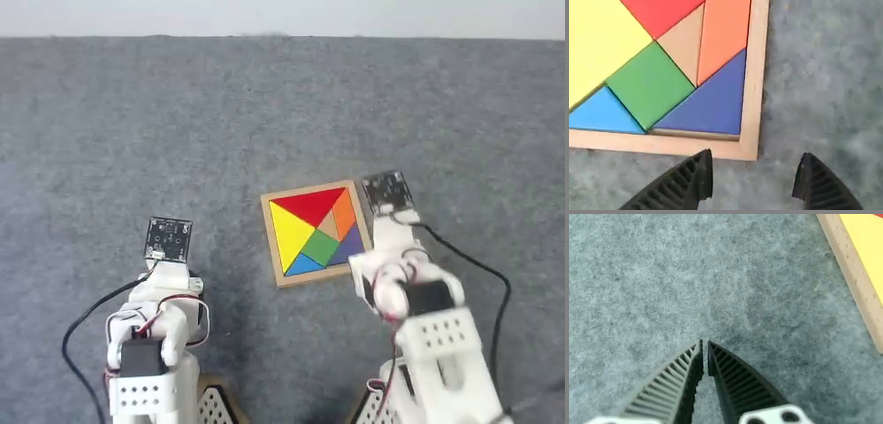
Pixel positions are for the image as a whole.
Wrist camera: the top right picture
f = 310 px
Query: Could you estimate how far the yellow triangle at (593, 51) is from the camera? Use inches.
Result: Roughly 6.7in.
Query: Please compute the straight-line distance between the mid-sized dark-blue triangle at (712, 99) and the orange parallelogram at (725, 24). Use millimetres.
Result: Around 42mm.
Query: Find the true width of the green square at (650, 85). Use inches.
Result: 1.4in
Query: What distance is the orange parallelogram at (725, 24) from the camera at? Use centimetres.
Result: The camera is 17.2cm from the orange parallelogram at (725, 24).
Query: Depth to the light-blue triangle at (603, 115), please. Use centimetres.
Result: Maybe 16.8cm.
